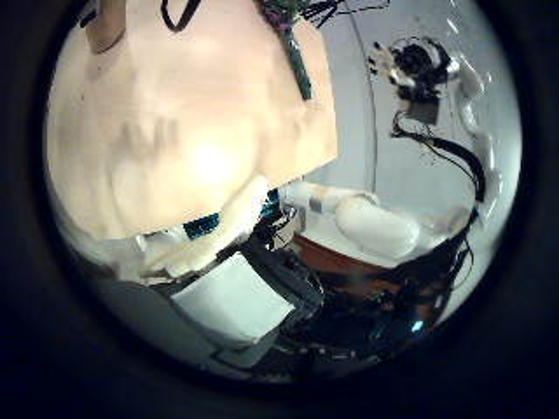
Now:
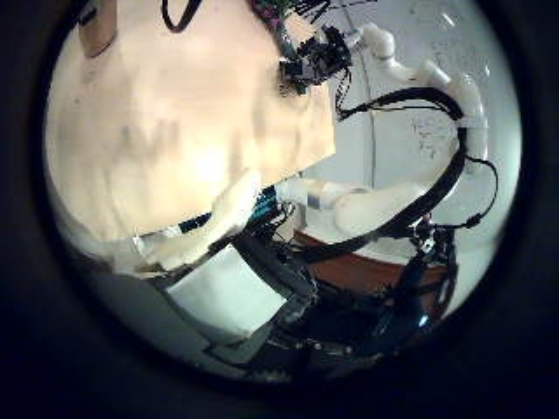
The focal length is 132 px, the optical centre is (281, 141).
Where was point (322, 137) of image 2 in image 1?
[325, 141]
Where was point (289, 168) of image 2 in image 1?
[292, 171]
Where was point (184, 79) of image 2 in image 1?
[190, 80]
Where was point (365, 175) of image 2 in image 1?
[367, 176]
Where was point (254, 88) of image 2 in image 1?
[260, 91]
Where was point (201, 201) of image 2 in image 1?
[205, 203]
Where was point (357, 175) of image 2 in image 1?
[358, 176]
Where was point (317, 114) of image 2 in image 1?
[321, 118]
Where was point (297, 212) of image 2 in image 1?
[298, 214]
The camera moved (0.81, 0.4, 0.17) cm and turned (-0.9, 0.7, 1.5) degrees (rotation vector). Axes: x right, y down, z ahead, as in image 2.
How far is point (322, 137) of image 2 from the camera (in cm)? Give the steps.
Same point in image 1: (325, 141)
Lens distortion: small
With the camera's turn undone = (325, 141) rotated by (0.9, -0.7, -1.5) degrees = (323, 138)
Parallax in x = 323 - 322 = 1 px, too small to triangulate
Depth by eye ~ 62.0 cm
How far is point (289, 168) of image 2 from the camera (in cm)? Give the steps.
Same point in image 1: (292, 171)
Lens distortion: small
With the camera's turn undone = (292, 171) rotated by (0.9, -0.7, -1.5) degrees = (291, 169)
Parallax in x = 291 - 289 = 2 px, too small to triangulate
Depth by eye ~ 44.8 cm
